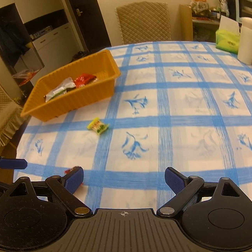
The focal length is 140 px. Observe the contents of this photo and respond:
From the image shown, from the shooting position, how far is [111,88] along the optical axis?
33.4cm

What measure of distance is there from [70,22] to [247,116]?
3349mm

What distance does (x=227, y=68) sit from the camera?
1.164 feet

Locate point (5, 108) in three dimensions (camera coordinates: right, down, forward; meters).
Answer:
(-1.529, -0.247, 1.357)

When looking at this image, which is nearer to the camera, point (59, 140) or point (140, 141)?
point (140, 141)

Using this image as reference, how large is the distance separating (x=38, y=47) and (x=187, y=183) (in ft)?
8.197

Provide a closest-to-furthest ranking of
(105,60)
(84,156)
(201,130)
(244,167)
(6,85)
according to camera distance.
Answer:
(244,167) → (201,130) → (84,156) → (105,60) → (6,85)

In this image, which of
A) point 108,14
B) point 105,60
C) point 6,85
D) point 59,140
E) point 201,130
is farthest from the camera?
point 6,85

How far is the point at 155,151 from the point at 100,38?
3260 millimetres

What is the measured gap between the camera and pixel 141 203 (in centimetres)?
18.5

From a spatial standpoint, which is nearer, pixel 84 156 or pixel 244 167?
pixel 244 167

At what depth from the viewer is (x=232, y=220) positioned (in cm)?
3.9

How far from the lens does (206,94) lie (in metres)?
0.296

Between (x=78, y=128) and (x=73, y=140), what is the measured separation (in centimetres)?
3.2

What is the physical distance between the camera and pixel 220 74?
1.119 ft

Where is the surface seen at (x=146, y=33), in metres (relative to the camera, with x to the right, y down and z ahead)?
(0.172, -0.778, 1.035)

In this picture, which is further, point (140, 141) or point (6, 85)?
point (6, 85)

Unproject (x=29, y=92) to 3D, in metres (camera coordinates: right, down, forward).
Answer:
(-1.477, -0.546, 1.838)

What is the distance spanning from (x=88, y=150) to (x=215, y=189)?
23.7cm

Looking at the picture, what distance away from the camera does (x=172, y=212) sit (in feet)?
0.177

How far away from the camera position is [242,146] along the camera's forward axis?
0.198 metres

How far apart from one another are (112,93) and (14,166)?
10.69 inches

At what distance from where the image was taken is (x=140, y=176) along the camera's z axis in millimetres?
214
